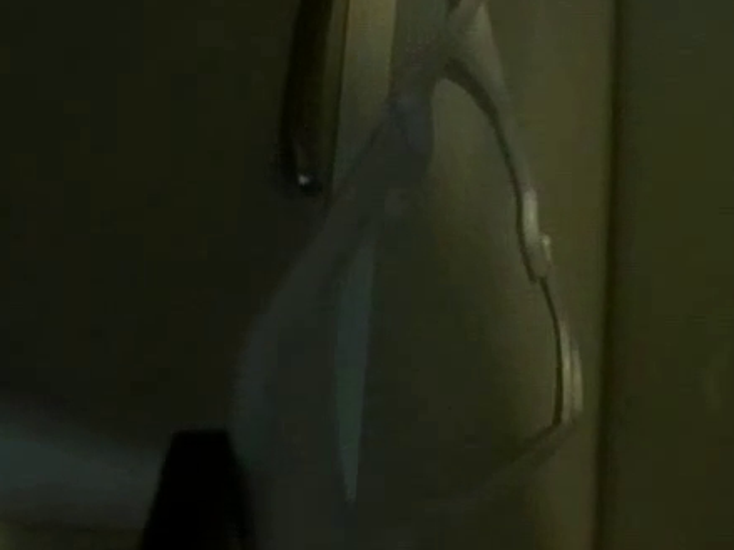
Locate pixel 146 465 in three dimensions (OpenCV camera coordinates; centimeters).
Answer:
(-4.0, 3.5, 22.0)

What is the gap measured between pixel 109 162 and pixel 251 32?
67 millimetres

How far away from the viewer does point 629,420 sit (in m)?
0.662

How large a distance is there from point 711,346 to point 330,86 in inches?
16.44

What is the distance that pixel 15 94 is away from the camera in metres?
0.181

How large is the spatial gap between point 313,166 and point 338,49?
0.034 metres

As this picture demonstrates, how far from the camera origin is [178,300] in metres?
0.228

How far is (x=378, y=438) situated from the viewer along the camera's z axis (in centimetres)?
32.1

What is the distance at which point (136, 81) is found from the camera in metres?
0.215

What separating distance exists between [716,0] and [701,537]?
1.005ft

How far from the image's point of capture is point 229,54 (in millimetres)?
252

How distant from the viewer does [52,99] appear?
0.191 metres

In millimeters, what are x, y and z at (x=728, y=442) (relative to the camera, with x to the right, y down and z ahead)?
(189, 88, 644)

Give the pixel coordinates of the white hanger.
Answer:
(467, 44)

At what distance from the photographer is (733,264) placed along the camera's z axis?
0.670 m
